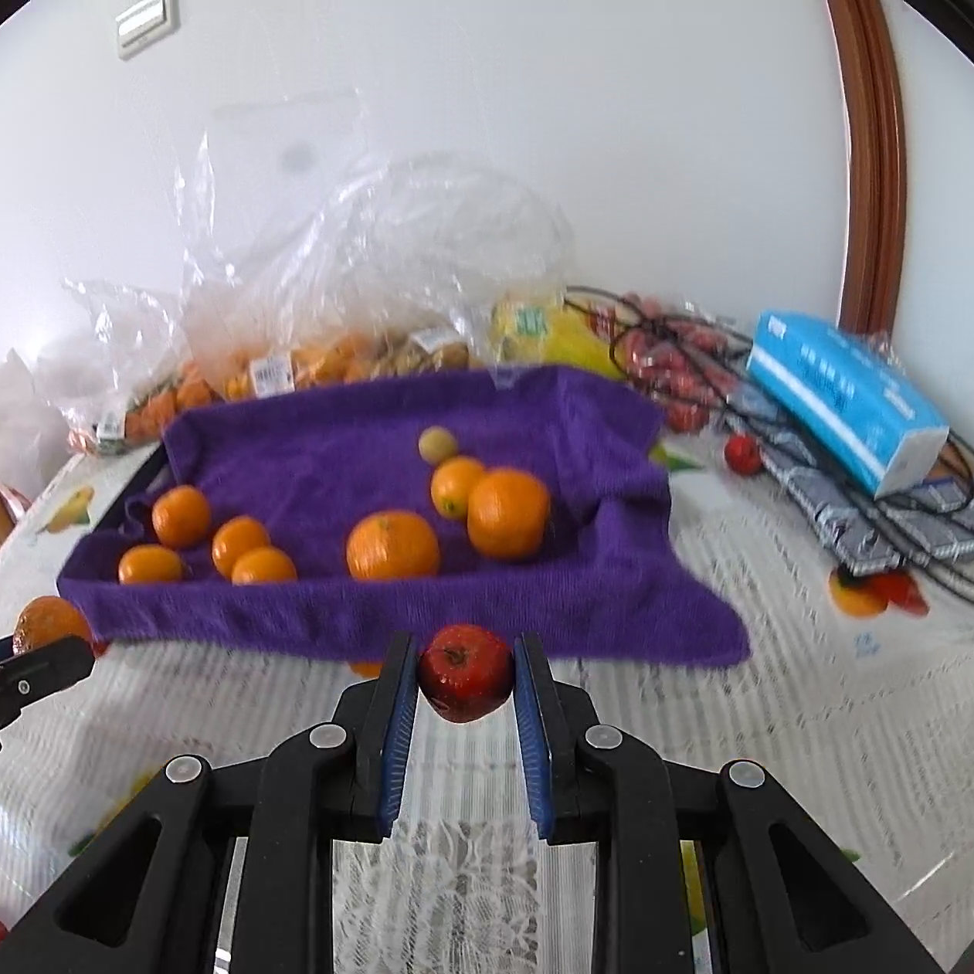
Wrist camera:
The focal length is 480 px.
A gripper closing on the small red fruit @ column 466, row 663 needs an opening of about 2.2 cm.
Measured from the camera, the closer of the purple cloth @ column 312, row 462 and the small red fruit @ column 466, row 663 is the small red fruit.
Along the camera's viewing axis, the orange @ column 394, row 541 is 20.4 cm out.
